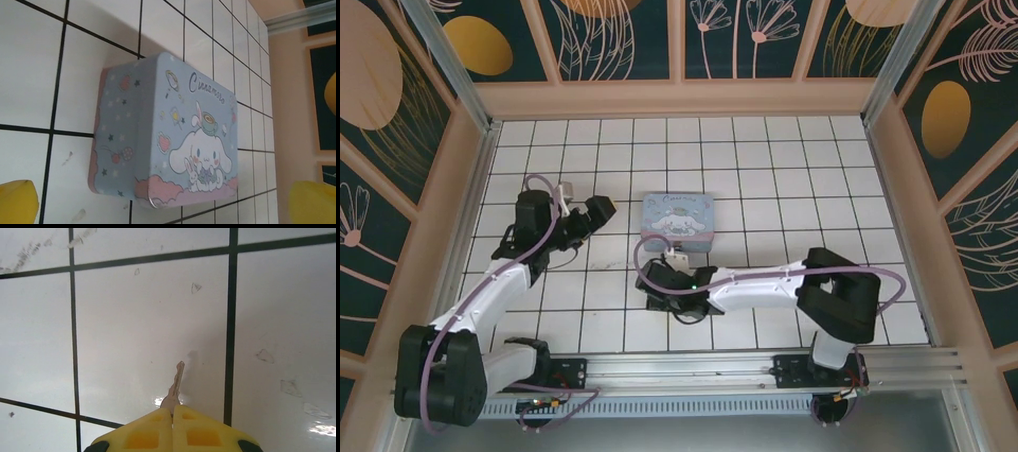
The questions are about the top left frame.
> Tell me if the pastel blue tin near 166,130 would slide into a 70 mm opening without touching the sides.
No
